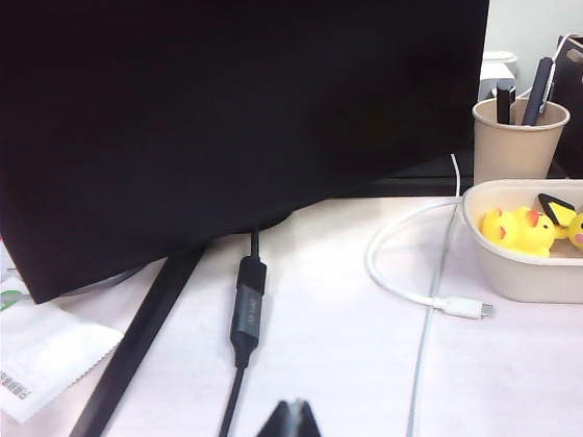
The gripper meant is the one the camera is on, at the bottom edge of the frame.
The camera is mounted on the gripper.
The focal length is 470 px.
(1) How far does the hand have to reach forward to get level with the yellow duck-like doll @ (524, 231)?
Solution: Approximately 0.239 m.
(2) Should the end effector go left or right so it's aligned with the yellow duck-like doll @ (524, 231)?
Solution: Right.
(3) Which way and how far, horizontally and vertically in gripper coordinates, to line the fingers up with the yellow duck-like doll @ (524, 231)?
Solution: Right by 0.140 m and down by 0.091 m.
